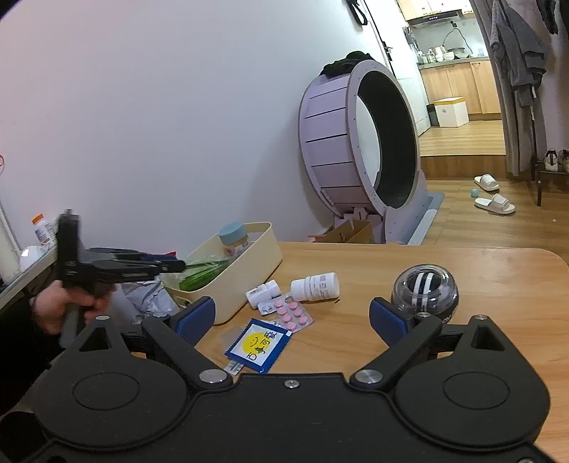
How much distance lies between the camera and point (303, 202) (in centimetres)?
136.5

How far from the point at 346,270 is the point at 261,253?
135 millimetres

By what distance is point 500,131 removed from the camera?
178.8 cm

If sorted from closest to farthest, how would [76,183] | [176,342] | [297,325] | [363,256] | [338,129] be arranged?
[176,342], [297,325], [363,256], [76,183], [338,129]

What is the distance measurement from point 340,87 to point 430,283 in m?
1.031

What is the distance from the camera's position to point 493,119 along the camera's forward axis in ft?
7.223

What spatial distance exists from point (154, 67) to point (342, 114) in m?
0.771

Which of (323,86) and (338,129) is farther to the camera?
(323,86)

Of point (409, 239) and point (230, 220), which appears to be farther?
point (409, 239)

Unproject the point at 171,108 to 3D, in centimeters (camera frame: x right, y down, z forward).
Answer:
(-44.9, -48.3, 84.6)

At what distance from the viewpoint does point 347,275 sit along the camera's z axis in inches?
14.82

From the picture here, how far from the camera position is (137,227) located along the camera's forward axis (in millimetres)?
822

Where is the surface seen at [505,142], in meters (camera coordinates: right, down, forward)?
(1.416, -0.620, 1.238)

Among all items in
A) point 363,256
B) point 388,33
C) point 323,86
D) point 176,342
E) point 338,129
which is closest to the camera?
point 176,342

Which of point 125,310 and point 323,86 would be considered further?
point 323,86

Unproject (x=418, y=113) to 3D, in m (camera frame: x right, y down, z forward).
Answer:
(1.411, -1.364, 2.473)

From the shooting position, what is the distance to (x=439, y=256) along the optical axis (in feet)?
1.077

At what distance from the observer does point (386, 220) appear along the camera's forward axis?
1.173 meters

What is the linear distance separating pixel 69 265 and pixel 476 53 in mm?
3972

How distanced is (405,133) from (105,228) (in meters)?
1.646

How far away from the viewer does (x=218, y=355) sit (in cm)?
31.1

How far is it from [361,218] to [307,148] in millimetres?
421

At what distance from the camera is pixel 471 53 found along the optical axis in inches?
84.88
